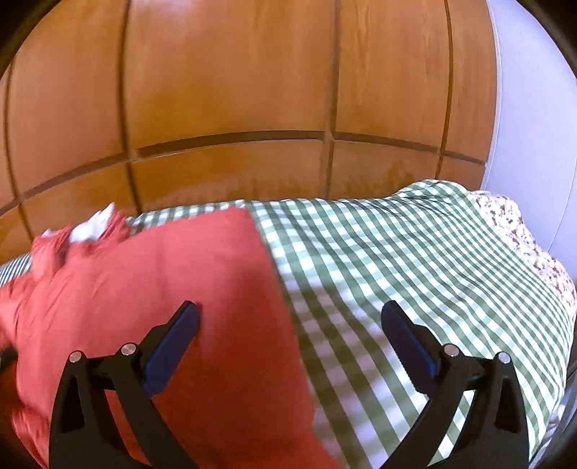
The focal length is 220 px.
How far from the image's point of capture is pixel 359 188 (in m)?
0.494

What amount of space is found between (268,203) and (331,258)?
163mm

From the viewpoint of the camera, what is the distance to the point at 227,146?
14.28 inches

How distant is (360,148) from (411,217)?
18.4cm

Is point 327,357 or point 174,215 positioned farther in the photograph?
point 174,215

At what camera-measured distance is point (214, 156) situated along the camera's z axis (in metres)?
0.365

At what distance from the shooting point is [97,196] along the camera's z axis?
320 millimetres

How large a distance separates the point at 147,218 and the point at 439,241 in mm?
556

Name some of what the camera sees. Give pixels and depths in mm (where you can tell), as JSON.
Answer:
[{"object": "green checked sheet", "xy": [396, 259], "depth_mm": 303}, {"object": "puffy red jacket", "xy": [187, 289]}]

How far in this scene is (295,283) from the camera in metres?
0.256

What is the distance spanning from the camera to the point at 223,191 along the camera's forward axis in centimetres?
40.9

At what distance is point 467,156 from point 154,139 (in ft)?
2.918

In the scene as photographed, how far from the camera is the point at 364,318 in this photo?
0.214m

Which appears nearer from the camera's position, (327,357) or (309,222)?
(327,357)

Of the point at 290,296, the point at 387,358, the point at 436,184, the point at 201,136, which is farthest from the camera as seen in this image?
the point at 436,184

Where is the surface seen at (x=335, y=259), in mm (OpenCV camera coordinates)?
(67, 25, 292)

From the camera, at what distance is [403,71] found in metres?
0.335

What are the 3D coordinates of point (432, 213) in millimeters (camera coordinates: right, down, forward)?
(318, -59, 402)
